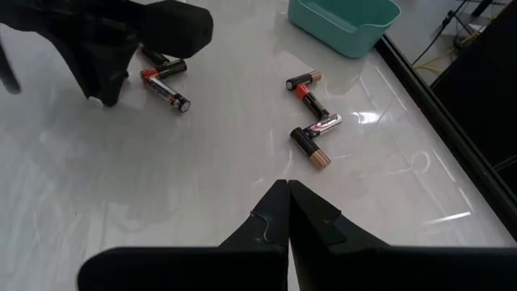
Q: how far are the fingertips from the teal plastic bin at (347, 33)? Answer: Something like 0.320 m.
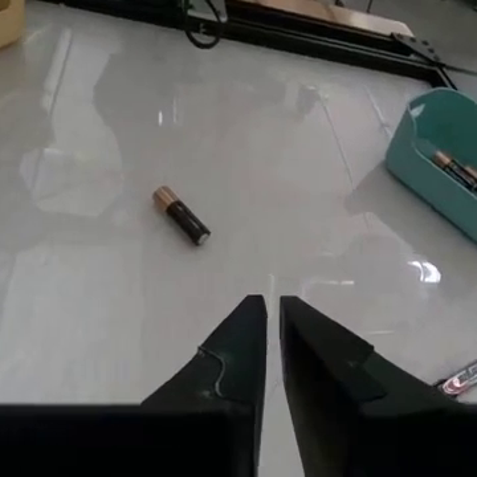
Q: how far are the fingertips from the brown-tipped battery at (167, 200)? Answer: Something like 0.200 m.
